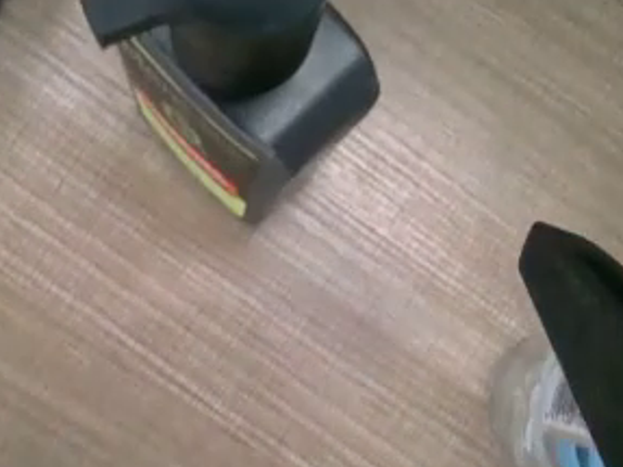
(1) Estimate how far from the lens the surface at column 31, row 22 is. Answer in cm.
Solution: About 26.1 cm.
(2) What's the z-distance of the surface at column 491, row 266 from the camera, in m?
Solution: The camera is 0.275 m from the surface at column 491, row 266.
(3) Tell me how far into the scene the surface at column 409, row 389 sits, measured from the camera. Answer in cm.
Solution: That's 26.4 cm.
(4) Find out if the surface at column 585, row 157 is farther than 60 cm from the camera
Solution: no
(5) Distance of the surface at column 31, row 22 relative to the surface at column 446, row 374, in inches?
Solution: 7.9 in
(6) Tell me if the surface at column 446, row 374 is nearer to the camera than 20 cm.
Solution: no
